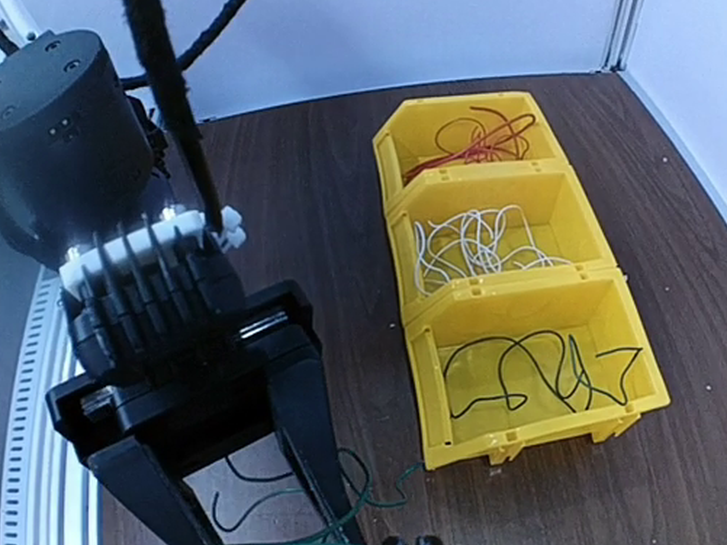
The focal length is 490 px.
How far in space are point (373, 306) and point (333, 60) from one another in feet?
1.312

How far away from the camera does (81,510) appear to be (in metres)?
0.361

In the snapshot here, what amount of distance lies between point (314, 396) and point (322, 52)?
60.8 centimetres

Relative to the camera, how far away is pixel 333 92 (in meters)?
0.706

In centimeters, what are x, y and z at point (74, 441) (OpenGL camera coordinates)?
(-9.9, -5.5, -14.0)

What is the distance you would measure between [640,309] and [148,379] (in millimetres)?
434

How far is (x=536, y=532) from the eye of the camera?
0.323 m

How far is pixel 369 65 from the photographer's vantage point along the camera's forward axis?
26.71 inches

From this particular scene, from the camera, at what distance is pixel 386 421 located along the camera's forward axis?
0.390 meters

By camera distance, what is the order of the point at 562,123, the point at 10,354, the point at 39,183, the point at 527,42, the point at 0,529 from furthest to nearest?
the point at 527,42
the point at 562,123
the point at 10,354
the point at 0,529
the point at 39,183

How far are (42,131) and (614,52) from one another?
2.623ft

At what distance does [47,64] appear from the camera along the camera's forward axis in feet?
0.461

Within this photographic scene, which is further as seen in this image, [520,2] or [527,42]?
[527,42]

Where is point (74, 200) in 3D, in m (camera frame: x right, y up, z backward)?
(-0.102, 0.026, -0.153)

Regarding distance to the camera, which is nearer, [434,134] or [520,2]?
[434,134]

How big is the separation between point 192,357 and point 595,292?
0.324 meters

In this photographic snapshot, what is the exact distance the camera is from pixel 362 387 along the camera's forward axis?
410mm

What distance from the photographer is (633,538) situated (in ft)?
1.005

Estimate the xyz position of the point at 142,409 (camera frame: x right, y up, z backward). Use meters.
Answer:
(-0.071, -0.043, -0.142)

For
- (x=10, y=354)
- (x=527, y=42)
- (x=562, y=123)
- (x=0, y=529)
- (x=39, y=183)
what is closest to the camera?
(x=39, y=183)

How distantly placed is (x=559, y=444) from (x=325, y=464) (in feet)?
0.930

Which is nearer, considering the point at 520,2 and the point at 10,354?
the point at 10,354

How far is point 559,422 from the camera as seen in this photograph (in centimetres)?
29.8
